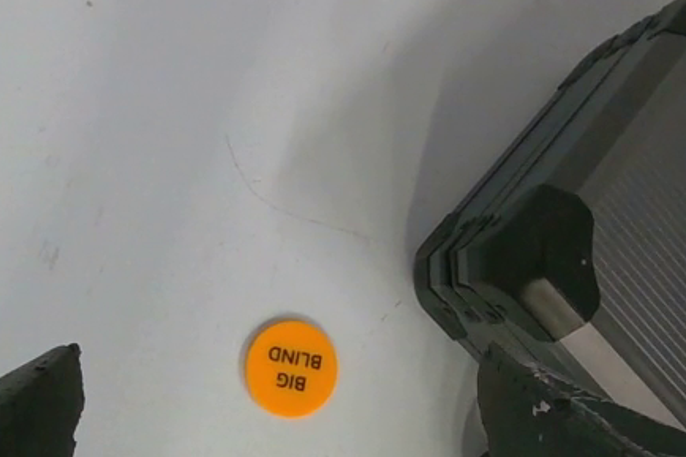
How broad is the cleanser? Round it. The camera can't see the cleanser from here.
